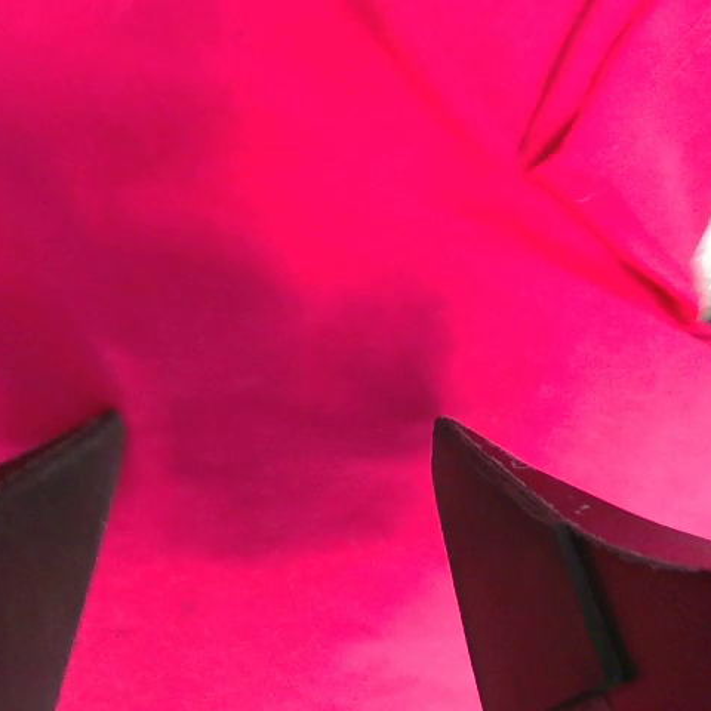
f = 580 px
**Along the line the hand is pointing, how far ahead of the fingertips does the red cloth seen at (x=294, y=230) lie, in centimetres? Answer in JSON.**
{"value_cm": 3.2}

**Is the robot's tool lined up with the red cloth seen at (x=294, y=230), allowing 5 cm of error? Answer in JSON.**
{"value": true}

